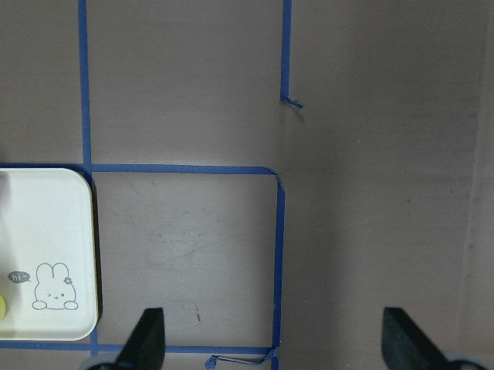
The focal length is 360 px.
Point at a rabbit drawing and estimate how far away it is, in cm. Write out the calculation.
Position in the image: (52, 287)
Edges: (55, 264), (55, 308)
Apparent size = 308 - 264 = 44 px
Actual size: about 5.9 cm
Distance = focal length * actual size / apparent size = 360 * 5.9 / 44 = 48.3 cm
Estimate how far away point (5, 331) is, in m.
0.47
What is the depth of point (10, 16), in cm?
41.8
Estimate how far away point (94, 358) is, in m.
0.47
